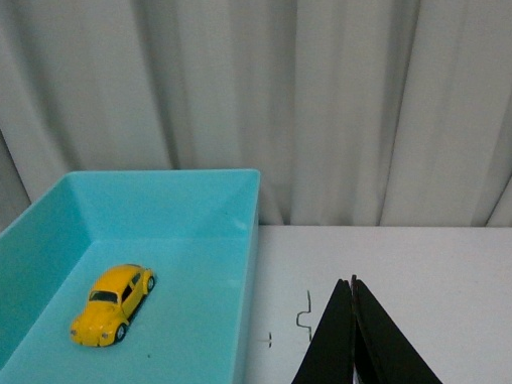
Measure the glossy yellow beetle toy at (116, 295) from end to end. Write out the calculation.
True size ≈ 9.0 cm
Edge pixels: (88, 345), (135, 265)
Size in the image = √((135 − 88)² + (345 − 265)²) = 93 px
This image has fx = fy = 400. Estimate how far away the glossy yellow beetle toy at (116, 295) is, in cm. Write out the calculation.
Depth = focal length × true size / size in the image = 400 × 9.0 / 93 = 38.7 cm
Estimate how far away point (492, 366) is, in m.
0.394
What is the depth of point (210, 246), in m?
0.526
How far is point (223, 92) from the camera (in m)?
0.462
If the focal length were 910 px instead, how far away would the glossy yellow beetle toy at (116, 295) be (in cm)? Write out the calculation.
Depth = focal length × true size / size in the image = 910 × 9.0 / 93 = 88.1 cm
